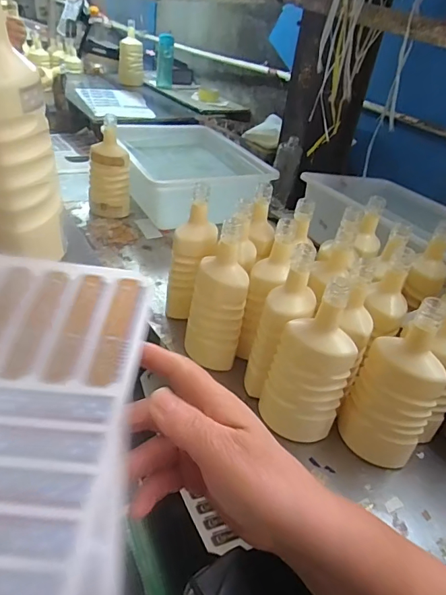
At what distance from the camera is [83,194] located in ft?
4.168

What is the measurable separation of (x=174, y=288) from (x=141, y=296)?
483 mm

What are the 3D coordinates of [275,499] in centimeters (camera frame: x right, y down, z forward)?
(2.8, 10.8, 23.1)

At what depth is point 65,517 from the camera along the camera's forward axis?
22.5 cm

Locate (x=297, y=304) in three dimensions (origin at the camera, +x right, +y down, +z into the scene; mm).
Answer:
(108, 11, 626)

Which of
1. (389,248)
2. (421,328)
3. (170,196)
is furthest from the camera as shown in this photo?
(170,196)

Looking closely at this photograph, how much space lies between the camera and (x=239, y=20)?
1.776 m

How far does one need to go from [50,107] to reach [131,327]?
69.66 inches

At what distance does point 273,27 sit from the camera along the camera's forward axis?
161.3cm

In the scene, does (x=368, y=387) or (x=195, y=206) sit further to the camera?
(x=195, y=206)

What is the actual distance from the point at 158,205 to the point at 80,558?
0.948m

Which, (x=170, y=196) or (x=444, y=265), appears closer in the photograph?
(x=444, y=265)

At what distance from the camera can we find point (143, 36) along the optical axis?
2292mm

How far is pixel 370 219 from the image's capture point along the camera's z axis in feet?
2.653

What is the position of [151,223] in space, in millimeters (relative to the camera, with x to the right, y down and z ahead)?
(-194, -200, 1158)

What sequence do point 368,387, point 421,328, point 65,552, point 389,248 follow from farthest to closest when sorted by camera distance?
point 389,248
point 368,387
point 421,328
point 65,552

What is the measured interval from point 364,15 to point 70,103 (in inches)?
51.32

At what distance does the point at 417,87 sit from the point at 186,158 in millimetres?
734

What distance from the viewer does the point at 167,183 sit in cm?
107.4

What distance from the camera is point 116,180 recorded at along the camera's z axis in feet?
3.681

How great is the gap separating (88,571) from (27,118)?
0.322m

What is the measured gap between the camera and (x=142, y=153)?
4.866 feet
